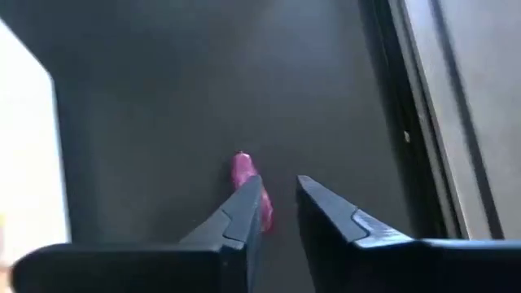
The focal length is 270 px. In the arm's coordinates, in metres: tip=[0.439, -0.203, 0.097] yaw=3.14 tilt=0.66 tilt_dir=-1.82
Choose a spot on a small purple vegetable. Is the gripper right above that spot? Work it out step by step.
Small purple vegetable: at (243, 168)
Going straight down, the gripper lands at: (249, 206)
Gap right in the picture ≈ -0.007 m
Gap up in the picture ≈ 0.028 m
Picture right, in the arm's axes = (cos(yaw), sin(yaw)) = (cos(3.14), sin(3.14)) = (-1.000, 0.002)
Picture up, in the arm's axes = (-sin(yaw), cos(yaw)) = (-0.002, -1.000)
Move = gap right × picture right + gap up × picture up = -0.007 × (-1.000, 0.002) + 0.028 × (-0.002, -1.000) = (0.007, -0.028) m
New position = tip + move = (0.439, -0.203) + (0.007, -0.028) = (0.446, -0.231) m
Distance to move = √(0.007² + (-0.028)²) = 0.029 m
Lined up (within 0.02 m)? 0.029 ≥ 0.02, so no
